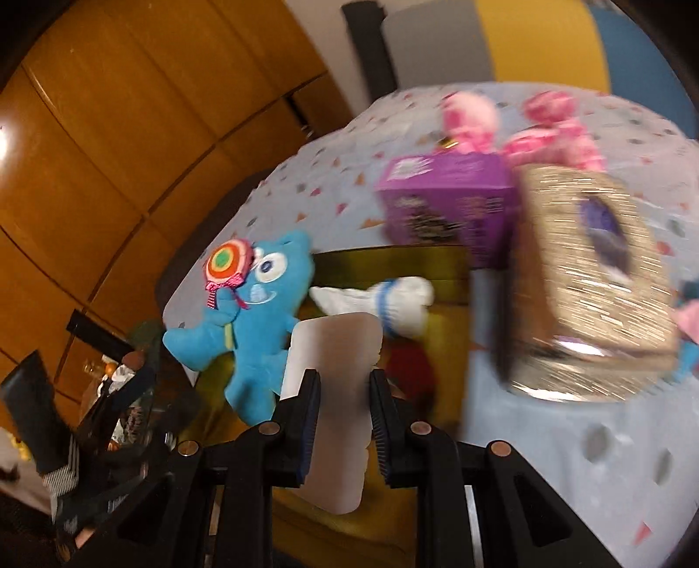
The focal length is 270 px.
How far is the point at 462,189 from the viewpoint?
0.183 meters

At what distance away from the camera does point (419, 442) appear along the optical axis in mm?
70

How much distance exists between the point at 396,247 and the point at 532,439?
0.210 metres

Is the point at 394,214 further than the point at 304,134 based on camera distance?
No

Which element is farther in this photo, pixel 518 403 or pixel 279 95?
pixel 279 95

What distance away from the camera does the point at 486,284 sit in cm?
23.9

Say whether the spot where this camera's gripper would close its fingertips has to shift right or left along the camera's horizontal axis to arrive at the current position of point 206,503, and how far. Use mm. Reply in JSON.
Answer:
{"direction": "left", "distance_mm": 40}

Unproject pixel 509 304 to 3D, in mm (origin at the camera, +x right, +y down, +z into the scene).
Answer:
(155, 0, 218)

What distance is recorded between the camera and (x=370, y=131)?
1.727 ft

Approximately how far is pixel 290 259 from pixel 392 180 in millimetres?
128

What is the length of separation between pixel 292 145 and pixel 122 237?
83.0cm

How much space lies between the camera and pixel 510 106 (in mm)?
369

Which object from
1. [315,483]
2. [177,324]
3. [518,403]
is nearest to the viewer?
[315,483]

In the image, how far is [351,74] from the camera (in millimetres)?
1013

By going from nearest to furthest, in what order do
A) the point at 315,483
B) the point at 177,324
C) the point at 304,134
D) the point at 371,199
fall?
the point at 315,483
the point at 371,199
the point at 177,324
the point at 304,134

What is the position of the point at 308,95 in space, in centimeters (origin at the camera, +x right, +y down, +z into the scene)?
(-17.0, -102.3, 100.6)

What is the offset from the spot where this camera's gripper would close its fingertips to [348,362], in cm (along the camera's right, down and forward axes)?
(0.1, -1.1, -1.4)

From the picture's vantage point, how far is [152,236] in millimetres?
746

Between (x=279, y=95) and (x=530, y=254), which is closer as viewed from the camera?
(x=530, y=254)

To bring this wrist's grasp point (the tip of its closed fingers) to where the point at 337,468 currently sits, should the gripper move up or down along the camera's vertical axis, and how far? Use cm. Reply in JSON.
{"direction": "down", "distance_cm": 3.2}

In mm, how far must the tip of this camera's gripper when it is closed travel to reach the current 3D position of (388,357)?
109

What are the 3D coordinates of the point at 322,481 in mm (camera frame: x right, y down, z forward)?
(-9, 76, 98)

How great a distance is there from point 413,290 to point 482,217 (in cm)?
8.9

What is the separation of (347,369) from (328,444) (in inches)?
1.35

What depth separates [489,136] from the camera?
0.739 feet

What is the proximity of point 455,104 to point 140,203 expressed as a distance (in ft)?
3.116

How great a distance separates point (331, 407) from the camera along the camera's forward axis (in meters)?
0.110
